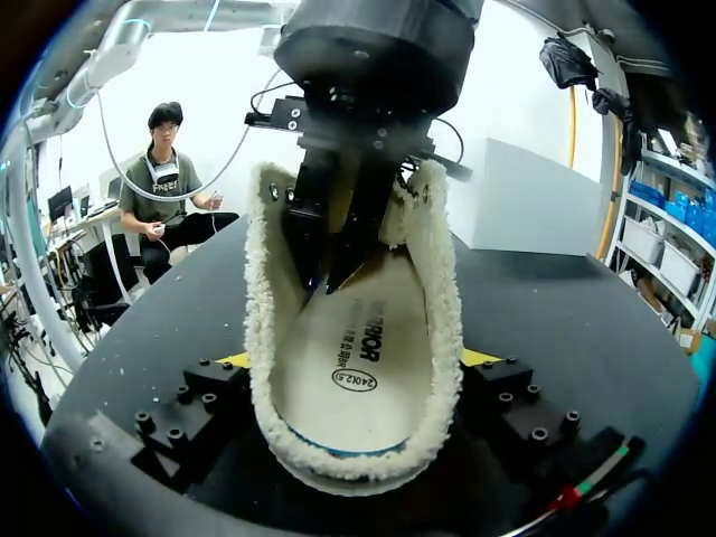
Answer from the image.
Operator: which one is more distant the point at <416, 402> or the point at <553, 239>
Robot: the point at <553, 239>
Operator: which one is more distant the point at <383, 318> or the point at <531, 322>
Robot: the point at <531, 322>
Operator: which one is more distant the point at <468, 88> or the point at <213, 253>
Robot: the point at <468, 88>
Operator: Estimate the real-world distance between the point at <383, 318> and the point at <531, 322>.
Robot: about 5 inches
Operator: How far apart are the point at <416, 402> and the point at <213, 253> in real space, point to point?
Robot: about 11 inches
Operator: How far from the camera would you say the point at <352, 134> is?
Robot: about 4 inches
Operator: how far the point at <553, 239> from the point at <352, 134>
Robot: about 14 inches
